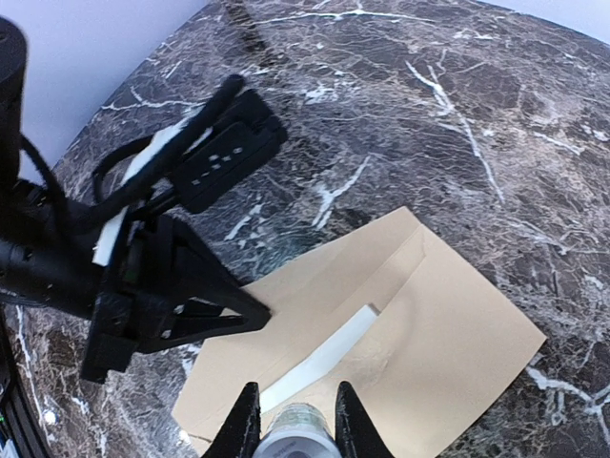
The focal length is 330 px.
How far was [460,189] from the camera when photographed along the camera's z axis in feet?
0.682

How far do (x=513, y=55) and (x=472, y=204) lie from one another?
0.607 feet

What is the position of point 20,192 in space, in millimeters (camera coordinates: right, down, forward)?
(-129, -18, 115)

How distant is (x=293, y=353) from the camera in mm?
194

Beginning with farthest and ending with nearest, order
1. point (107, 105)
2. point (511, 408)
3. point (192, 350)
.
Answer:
1. point (107, 105)
2. point (192, 350)
3. point (511, 408)

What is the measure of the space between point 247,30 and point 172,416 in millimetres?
470

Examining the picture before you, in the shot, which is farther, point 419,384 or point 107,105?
point 107,105

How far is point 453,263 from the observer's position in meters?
0.187

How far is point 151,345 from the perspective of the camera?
0.157 metres

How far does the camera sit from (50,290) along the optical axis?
117 millimetres

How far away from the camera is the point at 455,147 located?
0.731ft

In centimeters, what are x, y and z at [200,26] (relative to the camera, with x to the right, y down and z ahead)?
(-16.5, -35.1, 47.4)

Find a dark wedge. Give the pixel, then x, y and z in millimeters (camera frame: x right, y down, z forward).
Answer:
(205, 316), at (-54, 51, 185)

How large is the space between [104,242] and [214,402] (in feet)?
0.447

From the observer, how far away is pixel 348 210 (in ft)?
0.757

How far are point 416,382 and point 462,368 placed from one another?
0.091ft

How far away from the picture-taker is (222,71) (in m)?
0.370

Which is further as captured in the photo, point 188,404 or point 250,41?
point 250,41

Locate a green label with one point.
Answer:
(297, 417)
